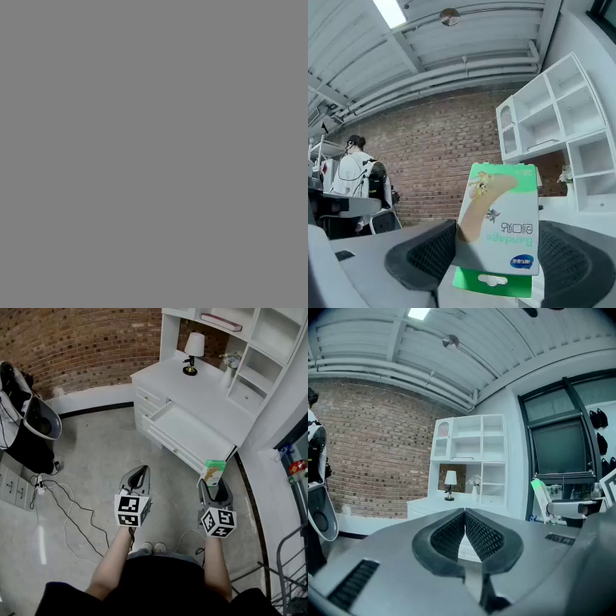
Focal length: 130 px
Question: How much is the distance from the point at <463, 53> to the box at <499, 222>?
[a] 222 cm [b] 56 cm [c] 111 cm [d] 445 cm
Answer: [a] 222 cm

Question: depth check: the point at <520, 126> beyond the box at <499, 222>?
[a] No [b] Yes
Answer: [b] Yes

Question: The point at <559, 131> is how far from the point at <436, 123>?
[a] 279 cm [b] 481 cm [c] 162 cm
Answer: [c] 162 cm

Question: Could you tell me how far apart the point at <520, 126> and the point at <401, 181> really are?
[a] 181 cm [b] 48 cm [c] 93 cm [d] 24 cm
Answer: [a] 181 cm

